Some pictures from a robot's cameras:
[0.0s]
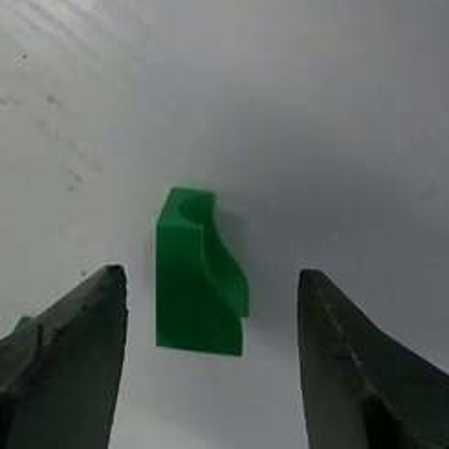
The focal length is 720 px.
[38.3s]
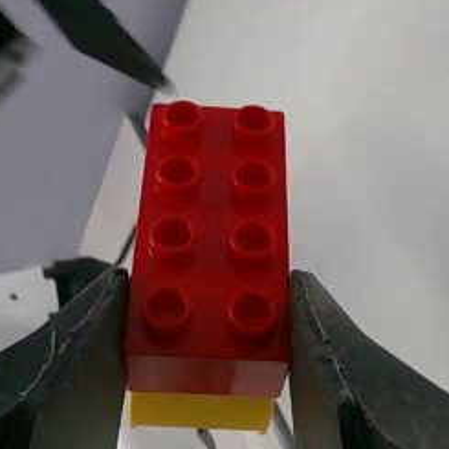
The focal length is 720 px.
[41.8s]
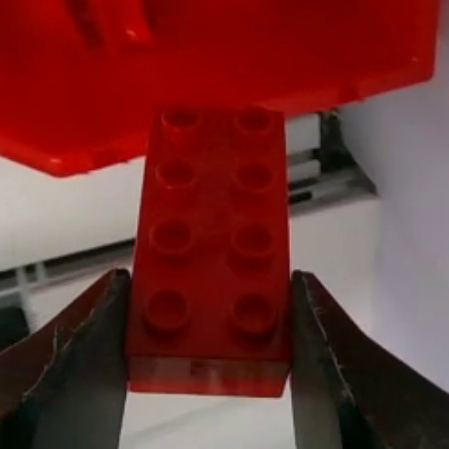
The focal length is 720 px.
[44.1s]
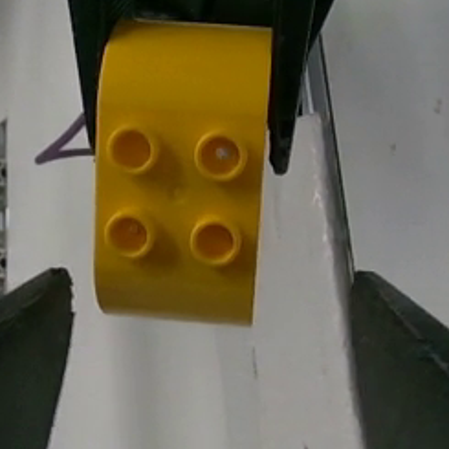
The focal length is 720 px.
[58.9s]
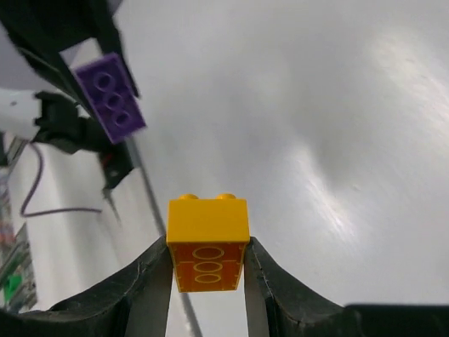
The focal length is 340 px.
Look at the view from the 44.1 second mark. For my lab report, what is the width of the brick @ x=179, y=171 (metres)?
0.03
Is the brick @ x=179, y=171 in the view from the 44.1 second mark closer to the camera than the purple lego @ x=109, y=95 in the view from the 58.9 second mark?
Yes.
